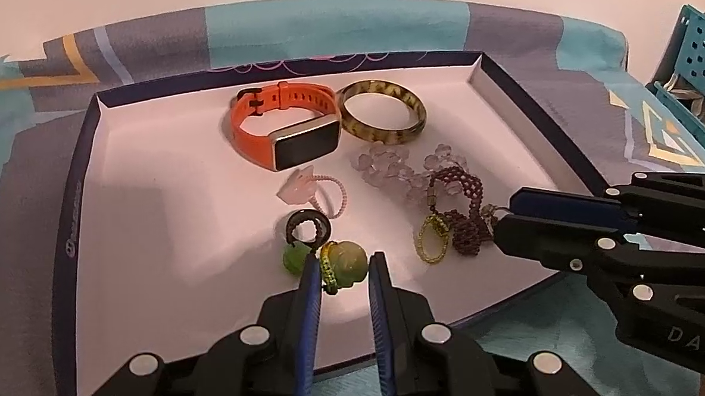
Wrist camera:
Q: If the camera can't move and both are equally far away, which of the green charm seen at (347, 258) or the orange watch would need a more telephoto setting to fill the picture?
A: the green charm
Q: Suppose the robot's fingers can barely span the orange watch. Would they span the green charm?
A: yes
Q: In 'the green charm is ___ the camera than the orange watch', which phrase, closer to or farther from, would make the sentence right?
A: closer to
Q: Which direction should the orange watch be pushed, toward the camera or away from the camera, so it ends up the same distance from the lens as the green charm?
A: toward the camera
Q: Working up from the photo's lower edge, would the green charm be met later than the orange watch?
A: no
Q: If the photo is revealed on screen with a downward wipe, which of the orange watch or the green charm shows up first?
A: the orange watch
